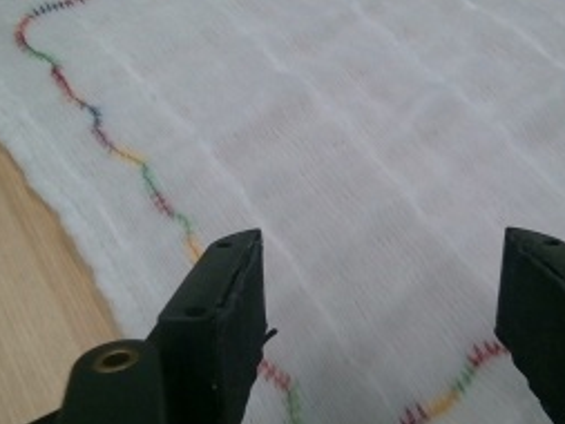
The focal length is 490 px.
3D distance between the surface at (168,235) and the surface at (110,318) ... 3.1 cm
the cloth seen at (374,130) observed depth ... 18.6 cm
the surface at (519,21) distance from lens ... 22.0 cm
